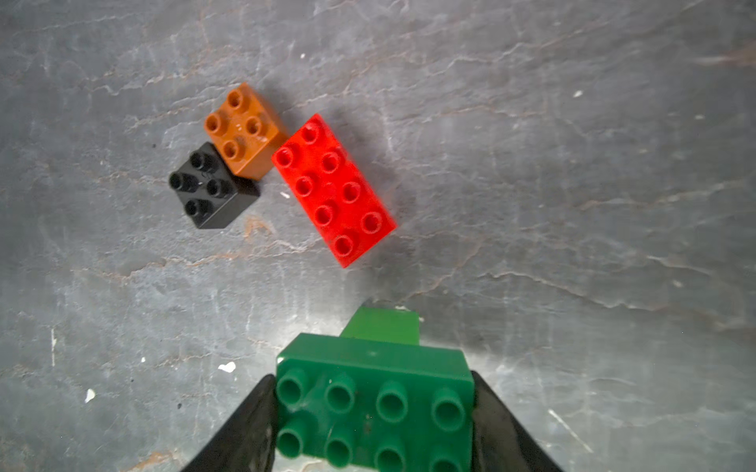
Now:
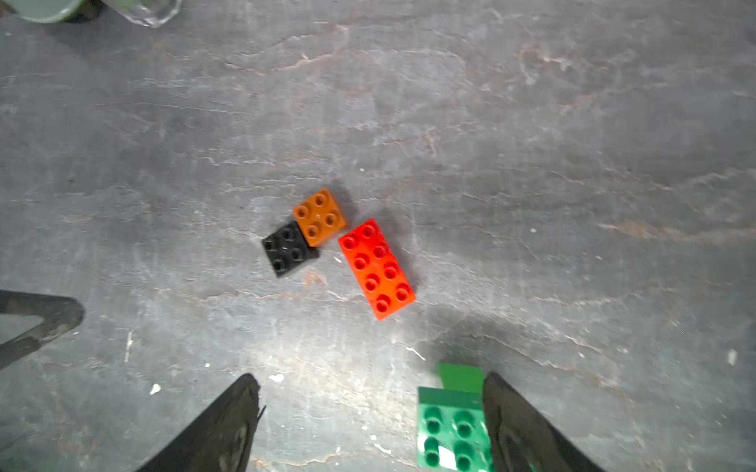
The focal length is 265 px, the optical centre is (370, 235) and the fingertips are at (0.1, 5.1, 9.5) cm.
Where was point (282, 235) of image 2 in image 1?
[190, 163]
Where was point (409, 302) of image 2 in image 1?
[385, 234]
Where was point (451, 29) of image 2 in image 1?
out of view
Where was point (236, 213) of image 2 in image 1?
[148, 155]
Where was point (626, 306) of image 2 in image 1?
[752, 192]
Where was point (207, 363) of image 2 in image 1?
[143, 357]
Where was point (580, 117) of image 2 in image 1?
out of view
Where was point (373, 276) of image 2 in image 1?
[327, 201]
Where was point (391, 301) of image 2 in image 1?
[357, 236]
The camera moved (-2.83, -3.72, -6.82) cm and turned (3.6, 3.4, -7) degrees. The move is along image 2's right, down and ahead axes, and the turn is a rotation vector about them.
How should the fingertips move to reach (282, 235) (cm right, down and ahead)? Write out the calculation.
Same point in image 1: (190, 163)
Lens distortion: small
Corrected for the turn = (190, 163) rotated by (-3.6, -3.4, 7) degrees = (179, 155)
Parallax in x = 179 - 282 = -103 px
Pixels from centre = 179 - 370 = -191 px
Depth = (focal length × move right - pixels from centre × move ahead) / parallax = (265 × (-2.83) - (-191) × (-6.82)) / (-103) = (-749.95 - 1302.62) / (-103) = -2052.57 / (-103) = 19.9 cm
Right of the camera = (x - centre x) × depth / focal length = (282 - 370) × 19.9 / 265 = -6.6 cm
Down from the camera = (y - centre y) × depth / focal length = (235 - 235) × 19.9 / 265 = 0.0 cm
From the fingertips = (right, down, depth) - fingertips = (-6.6, 0.0, 19.9) - (0.1, 5.1, 9.5) = (-6.7, -5.1, 10.4) cm
Would the fingertips close on that exact spot? no
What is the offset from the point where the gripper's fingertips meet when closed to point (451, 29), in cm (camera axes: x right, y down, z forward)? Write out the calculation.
Same point in image 1: out of view, so can't triangulate
Estimated depth ≈ 21.2 cm
Right of the camera ≈ 6.5 cm
Down from the camera ≈ -15.4 cm
From the fingertips = (right, down, depth) - fingertips = (6.5, -15.4, 21.2) - (0.1, 5.1, 9.5) = (6.4, -20.5, 11.7) cm
Would the fingertips close on that exact spot? no
